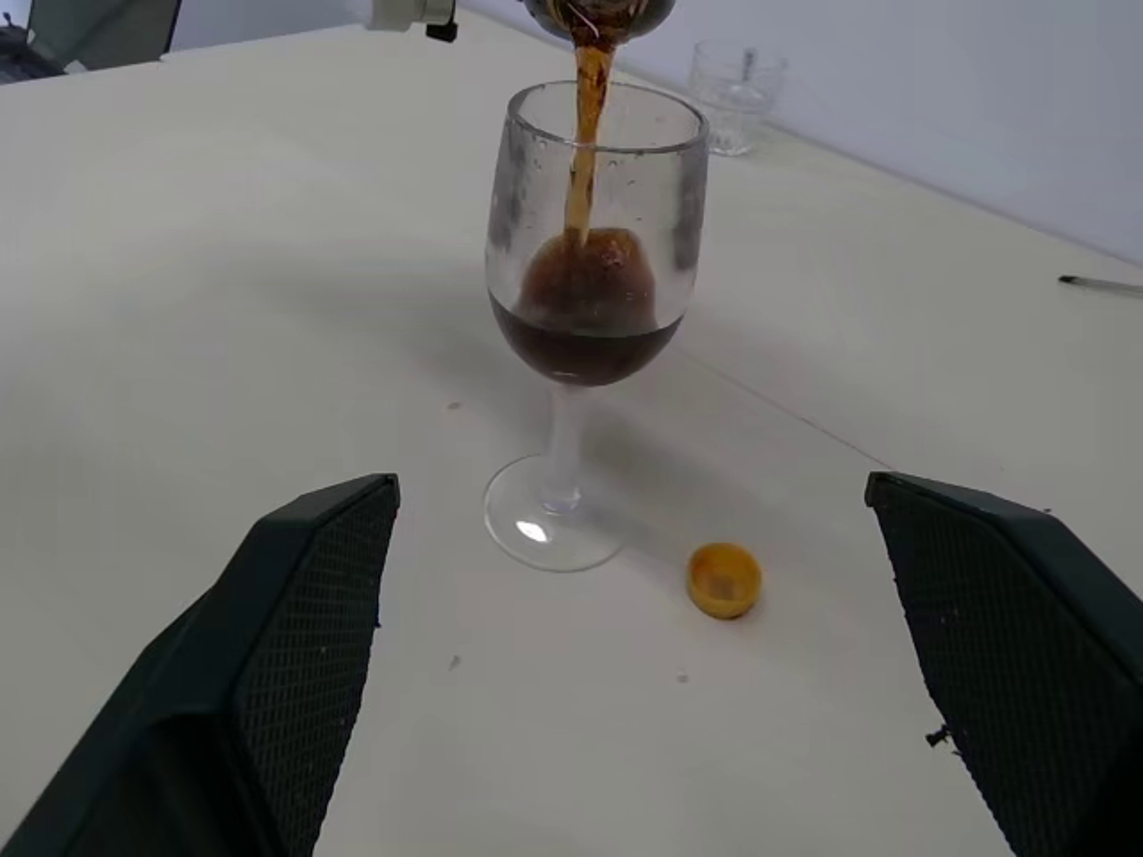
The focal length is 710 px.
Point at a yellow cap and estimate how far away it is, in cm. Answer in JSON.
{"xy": [724, 575], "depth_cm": 29.5}
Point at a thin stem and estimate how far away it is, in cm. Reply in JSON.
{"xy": [561, 495], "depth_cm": 31.5}
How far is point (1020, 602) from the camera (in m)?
0.07
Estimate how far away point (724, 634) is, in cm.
28.6
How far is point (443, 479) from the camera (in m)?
0.33
